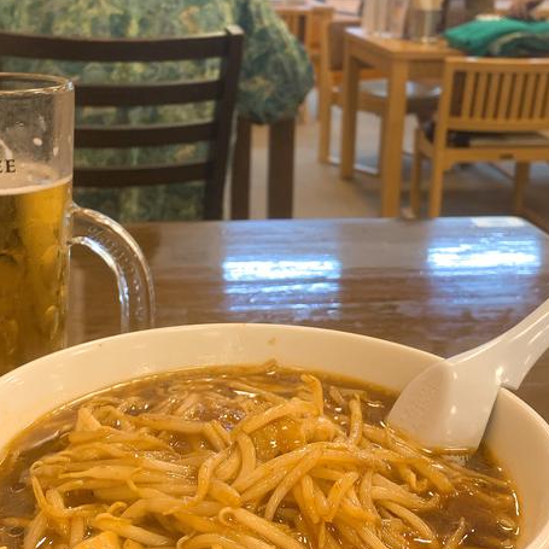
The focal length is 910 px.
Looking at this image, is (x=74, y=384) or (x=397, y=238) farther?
(x=397, y=238)

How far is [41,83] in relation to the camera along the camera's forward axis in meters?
0.68

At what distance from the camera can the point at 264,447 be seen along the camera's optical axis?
0.47 m

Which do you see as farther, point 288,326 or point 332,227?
point 332,227

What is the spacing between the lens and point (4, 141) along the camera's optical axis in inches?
24.7

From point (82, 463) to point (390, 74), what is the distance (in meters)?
3.20

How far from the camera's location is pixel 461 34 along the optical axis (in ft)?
11.3

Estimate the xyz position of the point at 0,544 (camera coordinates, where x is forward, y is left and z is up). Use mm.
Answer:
(412, 123, -121)

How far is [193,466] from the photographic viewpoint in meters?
0.46

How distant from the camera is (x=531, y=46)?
3409mm

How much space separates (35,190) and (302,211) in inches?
132

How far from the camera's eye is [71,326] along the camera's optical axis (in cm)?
84

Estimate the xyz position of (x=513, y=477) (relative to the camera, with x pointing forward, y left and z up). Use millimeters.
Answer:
(475, -122, -103)

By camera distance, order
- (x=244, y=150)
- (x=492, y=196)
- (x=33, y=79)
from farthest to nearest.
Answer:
(x=492, y=196), (x=244, y=150), (x=33, y=79)

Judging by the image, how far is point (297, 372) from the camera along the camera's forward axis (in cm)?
57

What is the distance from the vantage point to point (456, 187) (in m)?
4.51

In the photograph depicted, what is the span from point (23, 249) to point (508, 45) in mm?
3025

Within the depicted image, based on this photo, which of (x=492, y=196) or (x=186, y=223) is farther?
(x=492, y=196)

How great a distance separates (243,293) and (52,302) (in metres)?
0.27

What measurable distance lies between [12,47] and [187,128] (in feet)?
1.16

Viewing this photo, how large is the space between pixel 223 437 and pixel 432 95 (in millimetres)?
3753

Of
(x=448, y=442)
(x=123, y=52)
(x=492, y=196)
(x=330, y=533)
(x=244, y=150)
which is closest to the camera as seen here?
(x=330, y=533)

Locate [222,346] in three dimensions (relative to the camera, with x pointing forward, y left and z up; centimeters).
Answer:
(57, 3, -5)
